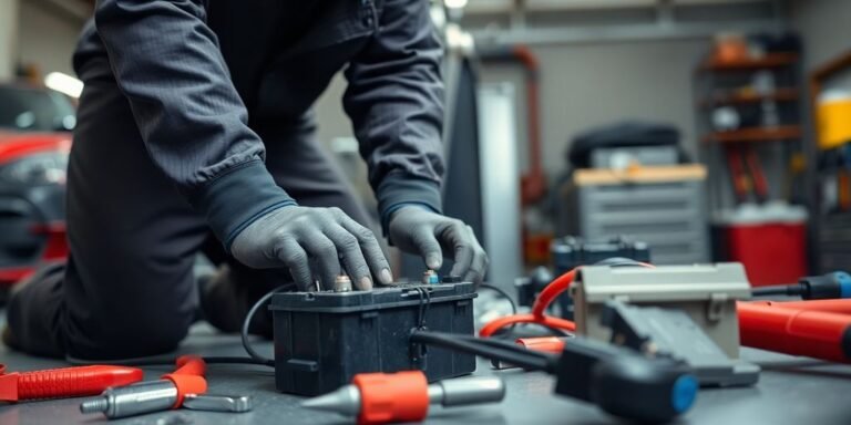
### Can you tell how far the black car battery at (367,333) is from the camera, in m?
Its depth is about 1.015 metres.

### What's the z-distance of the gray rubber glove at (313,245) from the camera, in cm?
Approximately 113.1 centimetres.

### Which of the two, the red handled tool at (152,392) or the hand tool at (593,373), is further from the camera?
The red handled tool is deeper.

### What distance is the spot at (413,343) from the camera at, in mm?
I'd estimate 1055 millimetres.

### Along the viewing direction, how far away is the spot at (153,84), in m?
1.243 metres or so.

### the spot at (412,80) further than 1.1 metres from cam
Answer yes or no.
yes

